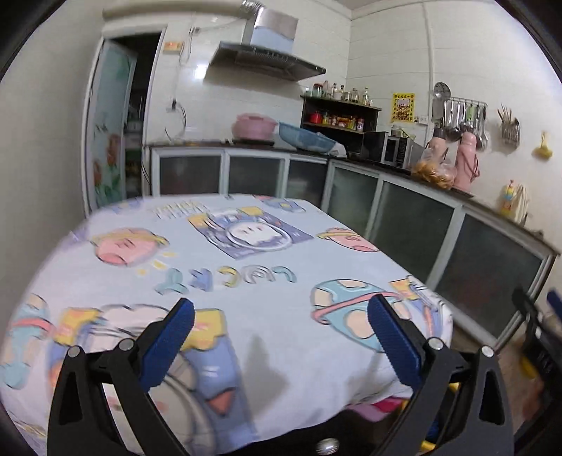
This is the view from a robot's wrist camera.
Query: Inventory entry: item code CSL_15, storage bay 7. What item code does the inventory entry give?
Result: The item code in the entry is CSL_15.
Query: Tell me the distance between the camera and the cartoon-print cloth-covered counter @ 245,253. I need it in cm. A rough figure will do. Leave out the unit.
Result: 44
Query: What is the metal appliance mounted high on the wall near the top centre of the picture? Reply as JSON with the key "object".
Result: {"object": "range hood"}
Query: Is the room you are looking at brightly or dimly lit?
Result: The room is brightly lit.
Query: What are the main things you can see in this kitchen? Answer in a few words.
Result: Cloth-covered table, cabinets, range hood, basins, spice shelf, hanging utensils
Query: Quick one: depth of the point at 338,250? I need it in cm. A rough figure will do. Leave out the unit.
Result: 51
